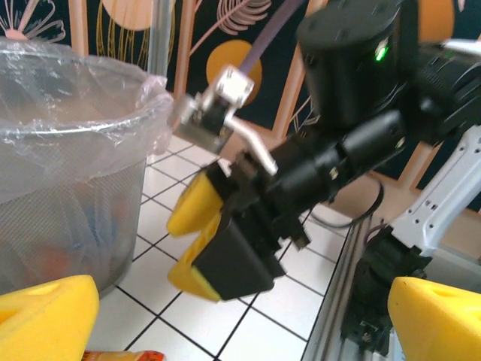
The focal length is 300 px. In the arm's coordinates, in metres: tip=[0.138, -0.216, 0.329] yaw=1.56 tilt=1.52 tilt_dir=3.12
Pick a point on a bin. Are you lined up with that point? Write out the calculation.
Bin: pixel (68, 150)
Going straight down, the gripper lands: below the image
Gap right in the image ≈ -0.141 m
Gap up in the image ≈ 0.170 m
Image right, in the arm's axes = (cos(yaw), sin(yaw)) = (cos(1.56), sin(1.56)) = (0.011, 1.000)
Image up, in the arm's axes = (-sin(yaw), cos(yaw)) = (-1.000, 0.011)
Move = gap right × image right + gap up × image up = -0.141 × (0.011, 1.000) + 0.170 × (-1.000, 0.011) = (-0.172, -0.139) m
New position = tip + move = (0.138, -0.216) + (-0.172, -0.139) = (-0.034, -0.355) m
Length of the move = √((-0.172)² + (-0.139)²) = 0.221 m
Lined up (within 0.02 m)? 0.221 ≥ 0.02, so no
